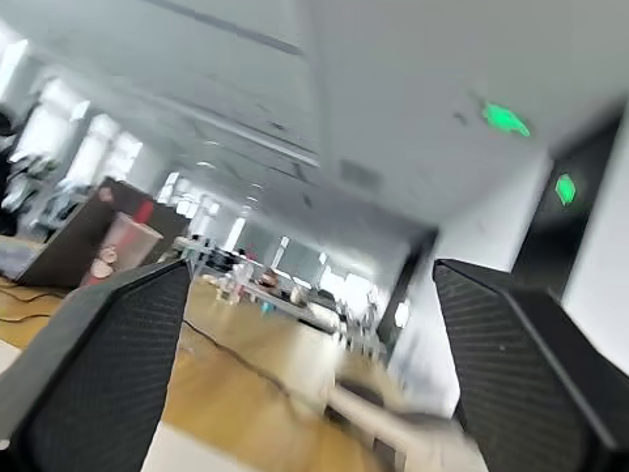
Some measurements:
* **the surface at (77,229) camera depth:** 66.3 cm
* **the surface at (540,450) z distance from camera:** 6.1 cm
* **the surface at (131,216) farther than the surface at (540,324) by:** 65.5 cm
* **depth reading for the surface at (548,419):** 5.9 cm
* **camera depth of the surface at (450,324):** 9.2 cm
